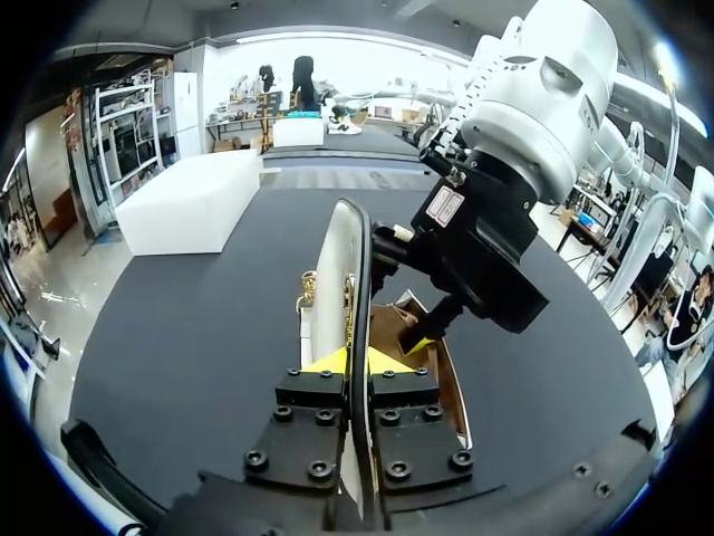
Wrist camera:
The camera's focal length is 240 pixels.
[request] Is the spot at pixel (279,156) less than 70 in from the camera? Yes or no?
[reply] yes
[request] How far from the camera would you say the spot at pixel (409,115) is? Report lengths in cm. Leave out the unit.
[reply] 407.4
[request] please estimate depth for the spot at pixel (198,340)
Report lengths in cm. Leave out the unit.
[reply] 30.1
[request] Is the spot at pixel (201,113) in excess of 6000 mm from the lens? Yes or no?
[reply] no
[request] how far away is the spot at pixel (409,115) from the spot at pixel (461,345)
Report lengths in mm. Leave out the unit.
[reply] 5030
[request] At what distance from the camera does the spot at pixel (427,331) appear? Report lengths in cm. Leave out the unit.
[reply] 18.9
